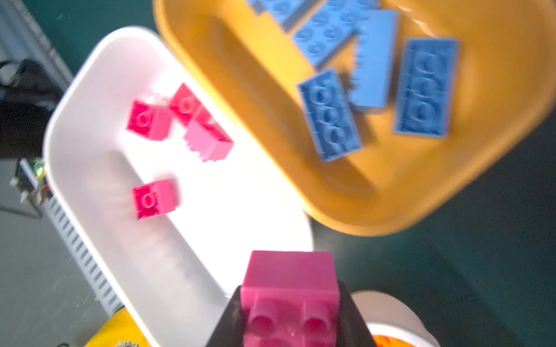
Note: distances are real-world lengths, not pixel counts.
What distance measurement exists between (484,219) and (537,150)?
58 mm

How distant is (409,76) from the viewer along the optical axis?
0.17 meters

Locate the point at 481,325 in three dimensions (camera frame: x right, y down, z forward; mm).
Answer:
(157, 110, 182)

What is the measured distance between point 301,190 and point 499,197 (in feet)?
0.49

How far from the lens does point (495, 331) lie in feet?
0.59

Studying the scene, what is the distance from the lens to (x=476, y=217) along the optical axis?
0.18 meters

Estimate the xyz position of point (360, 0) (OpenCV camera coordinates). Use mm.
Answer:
(64, -125, 175)

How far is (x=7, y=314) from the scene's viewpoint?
35.4 centimetres

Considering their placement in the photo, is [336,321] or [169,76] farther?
[169,76]

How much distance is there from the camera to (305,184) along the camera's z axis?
0.17 meters

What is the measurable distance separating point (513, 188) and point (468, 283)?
0.07 metres

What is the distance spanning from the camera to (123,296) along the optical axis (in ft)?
0.65

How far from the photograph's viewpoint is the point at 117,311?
0.904 feet

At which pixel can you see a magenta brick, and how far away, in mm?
(289, 281), 75 mm

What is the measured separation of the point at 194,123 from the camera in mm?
212

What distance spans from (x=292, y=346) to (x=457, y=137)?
169mm

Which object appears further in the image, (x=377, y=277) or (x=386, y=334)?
(x=377, y=277)

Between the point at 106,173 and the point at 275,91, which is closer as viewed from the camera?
the point at 275,91
